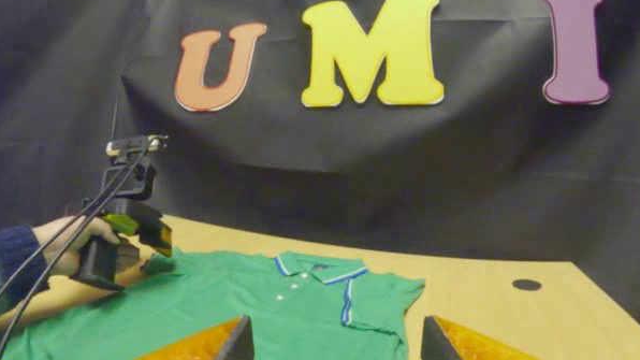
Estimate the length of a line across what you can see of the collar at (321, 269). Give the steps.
Real size ~ 15.5 cm
Endpoints: (276, 264), (361, 274)
Apparent size = sqrt((361 - 276)**2 + (274 - 264)**2) = 86 px
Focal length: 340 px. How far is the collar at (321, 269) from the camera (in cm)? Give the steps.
Depth = focal length * real size / apparent size = 340 * 15.5 / 86 = 61.3 cm
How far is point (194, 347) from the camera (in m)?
0.106
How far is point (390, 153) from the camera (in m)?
0.742
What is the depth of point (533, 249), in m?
0.644
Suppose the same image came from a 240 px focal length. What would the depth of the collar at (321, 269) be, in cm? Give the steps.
Depth = focal length * real size / apparent size = 240 * 15.5 / 86 = 43.3 cm
